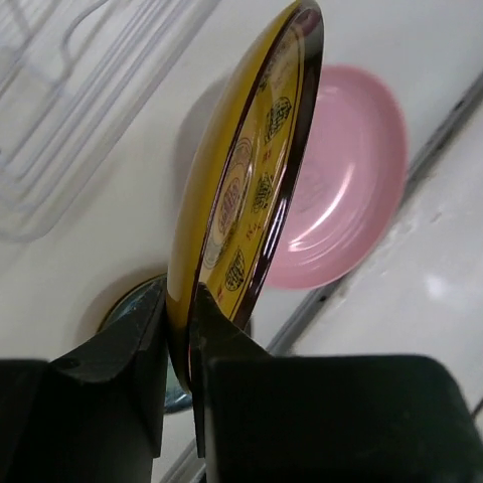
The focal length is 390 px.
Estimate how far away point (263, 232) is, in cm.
20.0
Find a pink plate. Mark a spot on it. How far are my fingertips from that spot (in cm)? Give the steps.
Where the fingertips would meet: pixel (177, 288), depth ≈ 14.9 cm
Pink plate: pixel (350, 183), depth ≈ 38.2 cm
Forward = object depth − fingertip depth = 38.2 − 14.9 = 23.3 cm
Right of the fingertips ≈ 16.0 cm
Down from the fingertips ≈ -7.7 cm
Distance = √(forward² + right² + down²) = √(23.3² + 16.0² + (-7.7)²) = 29.3 cm
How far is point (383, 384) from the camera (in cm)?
3.1
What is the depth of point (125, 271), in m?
0.34
